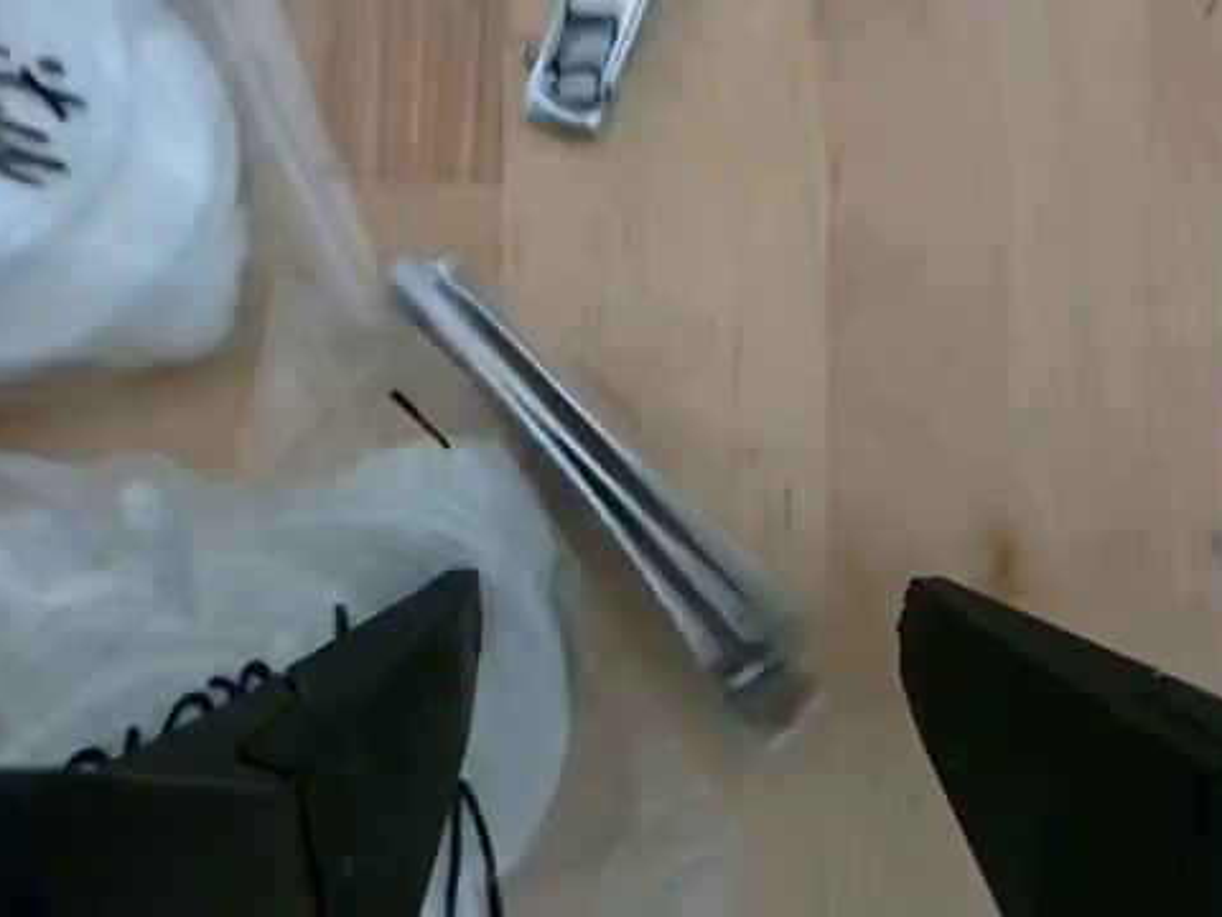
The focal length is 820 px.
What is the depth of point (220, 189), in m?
0.111
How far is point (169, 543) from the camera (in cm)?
10.9
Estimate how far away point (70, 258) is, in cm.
10.2
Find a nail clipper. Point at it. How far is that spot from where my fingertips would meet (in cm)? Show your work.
Where the fingertips would meet: at (684, 602), depth: about 10.9 cm
Nail clipper: at (586, 49), depth: about 12.0 cm
Forward = object depth - fingertip depth = 12.0 - 10.9 = 1.1 cm
Right of the fingertips: about -1.3 cm
Down from the fingertips: about -7.9 cm
Straight-line distance = sqrt(forward^2 + right^2 + down^2) = sqrt(1.1^2 + (-1.3)^2 + (-7.9)^2) = 8.1 cm
